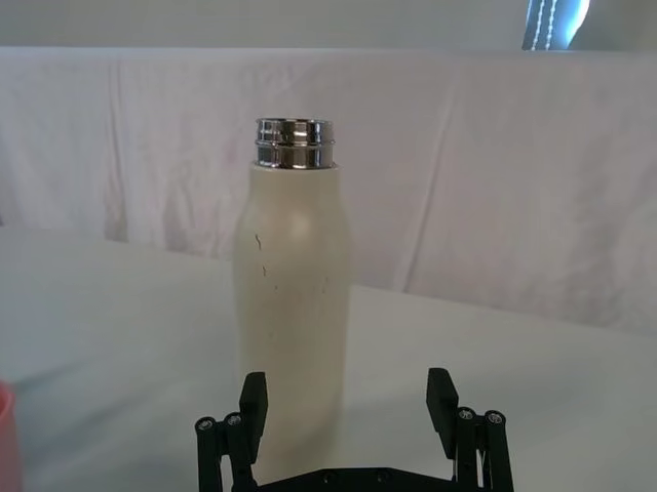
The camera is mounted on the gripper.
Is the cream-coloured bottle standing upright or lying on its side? Standing upright
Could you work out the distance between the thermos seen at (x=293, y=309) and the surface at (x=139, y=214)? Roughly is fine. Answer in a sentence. A string stretched from the thermos seen at (x=293, y=309) to the surface at (x=139, y=214) would measure 63 centimeters.
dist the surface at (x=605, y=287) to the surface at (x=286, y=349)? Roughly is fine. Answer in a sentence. A string stretched from the surface at (x=605, y=287) to the surface at (x=286, y=349) would measure 49 centimeters.
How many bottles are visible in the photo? There is one bottle visible.
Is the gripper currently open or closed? The gripper is open.
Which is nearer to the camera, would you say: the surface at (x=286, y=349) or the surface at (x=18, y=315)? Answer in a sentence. Comparing the surface at (x=286, y=349) with the surface at (x=18, y=315), the nearer to the camera is the surface at (x=286, y=349).
